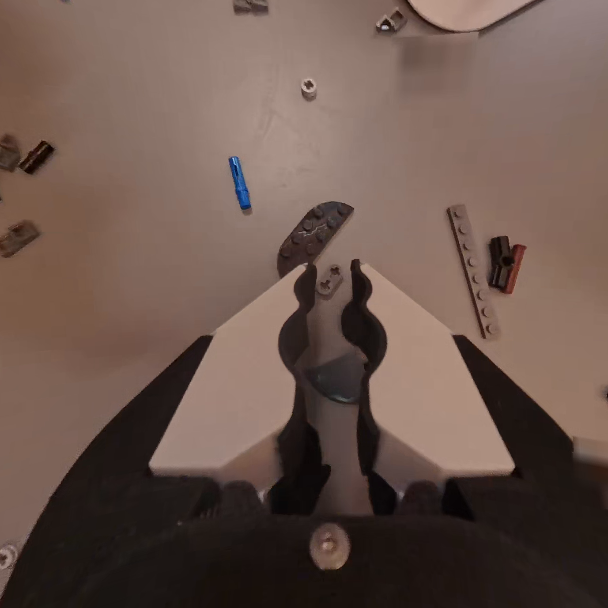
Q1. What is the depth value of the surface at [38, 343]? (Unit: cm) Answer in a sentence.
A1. The surface at [38, 343] appears at a camera distance of 16.6 centimeters.

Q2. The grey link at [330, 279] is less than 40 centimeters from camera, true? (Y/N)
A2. Y

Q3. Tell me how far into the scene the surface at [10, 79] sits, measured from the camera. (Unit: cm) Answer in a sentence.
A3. The camera sees the surface at [10, 79] at a depth of 17.6 centimeters.

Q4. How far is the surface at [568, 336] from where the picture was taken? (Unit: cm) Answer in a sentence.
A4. In camera coordinates, the surface at [568, 336] has a depth of 15.8 centimeters.

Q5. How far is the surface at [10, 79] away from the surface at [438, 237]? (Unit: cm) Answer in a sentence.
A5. The surface at [438, 237] lies at a distance from the surface at [10, 79] of about 21.2 centimeters.

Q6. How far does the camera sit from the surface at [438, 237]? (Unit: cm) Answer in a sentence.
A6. The surface at [438, 237] sits 16.5 centimeters from the camera.

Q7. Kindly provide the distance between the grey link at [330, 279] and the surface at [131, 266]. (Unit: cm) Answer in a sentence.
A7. Measured in 3D, the distance from the grey link at [330, 279] to the surface at [131, 266] is 9.0 centimeters.

